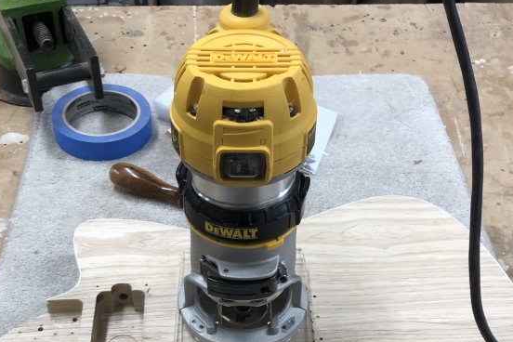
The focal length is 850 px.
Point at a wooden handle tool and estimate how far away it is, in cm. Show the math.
Pixel: (142, 183)
Edge pixels: (110, 169), (178, 198)
Size in pixels = √((178 - 110)² + (198 - 169)²) = 74 px
Real size ≈ 7.2 cm
Distance from the camera = focal length × real size / size in pixels = 850 × 7.2 / 74 = 82.7 cm
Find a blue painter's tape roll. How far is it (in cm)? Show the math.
Pixel: (104, 140)
Edge pixels: (53, 124), (150, 121)
Size in pixels = √((150 - 53)² + (124 - 121)²) = 97 px
Real size ≈ 10.0 cm
Distance from the camera = focal length × real size / size in pixels = 850 × 10.0 / 97 = 87.6 cm
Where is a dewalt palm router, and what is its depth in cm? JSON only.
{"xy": [244, 173], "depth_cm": 53.0}
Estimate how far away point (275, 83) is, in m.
0.513
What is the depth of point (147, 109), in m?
0.898
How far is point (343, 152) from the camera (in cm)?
89.1
